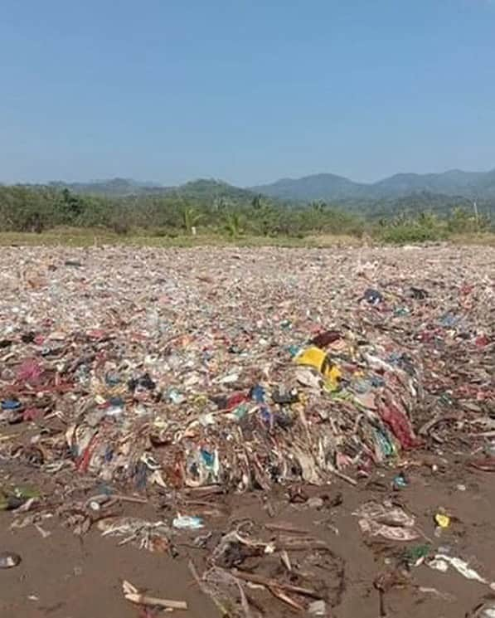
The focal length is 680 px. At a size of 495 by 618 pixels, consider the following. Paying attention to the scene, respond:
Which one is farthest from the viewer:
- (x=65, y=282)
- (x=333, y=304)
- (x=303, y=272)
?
(x=303, y=272)

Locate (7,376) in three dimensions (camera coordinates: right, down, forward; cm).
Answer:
(-243, 68, 683)

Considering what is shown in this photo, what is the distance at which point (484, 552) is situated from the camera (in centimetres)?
381

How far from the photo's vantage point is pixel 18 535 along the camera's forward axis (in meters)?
4.05

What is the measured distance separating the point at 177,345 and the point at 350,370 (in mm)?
1877

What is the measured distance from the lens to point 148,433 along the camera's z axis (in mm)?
4957

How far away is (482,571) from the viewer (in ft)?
11.9

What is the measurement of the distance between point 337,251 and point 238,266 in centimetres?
658

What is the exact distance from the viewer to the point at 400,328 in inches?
348

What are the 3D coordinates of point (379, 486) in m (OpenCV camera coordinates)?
(0.91, 1.22, 4.66)

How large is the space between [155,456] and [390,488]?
165 cm

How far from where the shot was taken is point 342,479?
475 cm

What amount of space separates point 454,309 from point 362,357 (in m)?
4.14

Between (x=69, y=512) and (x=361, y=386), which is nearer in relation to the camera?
(x=69, y=512)

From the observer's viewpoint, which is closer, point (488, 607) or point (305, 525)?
point (488, 607)

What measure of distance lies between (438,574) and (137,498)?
1.93 meters

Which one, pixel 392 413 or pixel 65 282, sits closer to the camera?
pixel 392 413

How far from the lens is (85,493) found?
4543mm

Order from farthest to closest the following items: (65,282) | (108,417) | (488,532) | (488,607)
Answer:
(65,282) → (108,417) → (488,532) → (488,607)

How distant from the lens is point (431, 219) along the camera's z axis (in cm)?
3275

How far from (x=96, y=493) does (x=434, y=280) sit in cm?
917

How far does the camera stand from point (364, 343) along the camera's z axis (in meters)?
7.00

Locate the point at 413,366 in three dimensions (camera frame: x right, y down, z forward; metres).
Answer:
(1.67, 0.58, 6.80)
